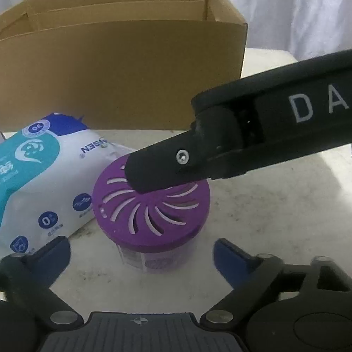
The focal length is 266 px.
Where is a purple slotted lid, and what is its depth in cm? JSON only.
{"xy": [151, 208], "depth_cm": 13.9}
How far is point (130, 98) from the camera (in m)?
0.23
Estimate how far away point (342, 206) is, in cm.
18.0
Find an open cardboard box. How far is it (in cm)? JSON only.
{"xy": [99, 71], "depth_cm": 20.8}
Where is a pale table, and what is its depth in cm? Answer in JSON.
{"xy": [298, 215], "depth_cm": 18.1}
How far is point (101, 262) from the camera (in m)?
0.17
